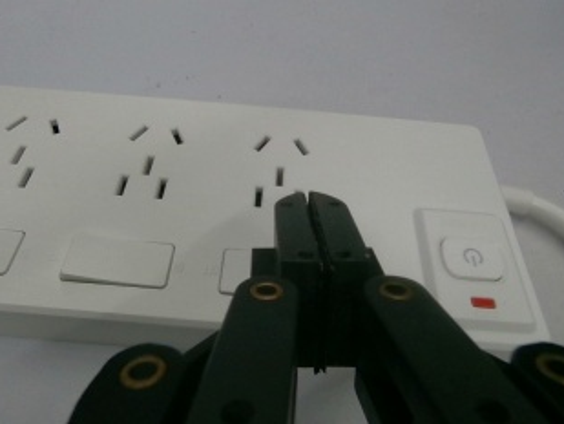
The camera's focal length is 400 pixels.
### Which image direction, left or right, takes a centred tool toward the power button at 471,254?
Right

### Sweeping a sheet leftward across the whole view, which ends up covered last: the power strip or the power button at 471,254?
The power strip

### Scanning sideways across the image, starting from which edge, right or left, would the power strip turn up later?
Right

